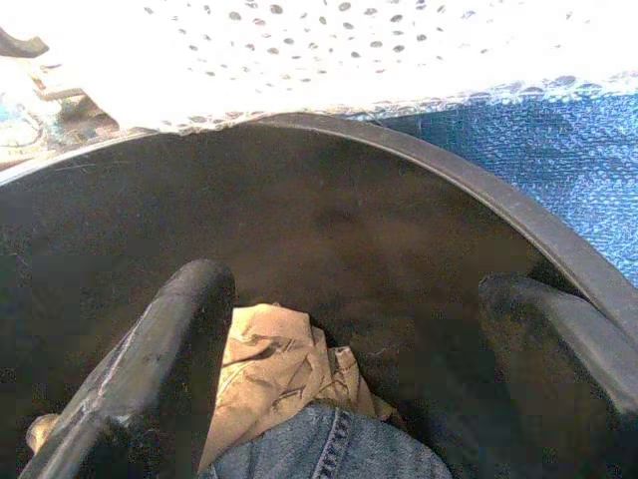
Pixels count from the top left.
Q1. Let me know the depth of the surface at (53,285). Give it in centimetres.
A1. about 22.3 cm

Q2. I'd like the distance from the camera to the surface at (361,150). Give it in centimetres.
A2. about 15.3 cm

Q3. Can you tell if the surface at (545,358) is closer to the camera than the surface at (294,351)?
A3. yes

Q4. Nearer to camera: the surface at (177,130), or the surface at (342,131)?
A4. the surface at (342,131)

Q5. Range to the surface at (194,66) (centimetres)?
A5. about 15.0 cm

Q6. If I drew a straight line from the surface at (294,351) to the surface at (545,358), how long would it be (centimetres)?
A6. about 18.0 cm

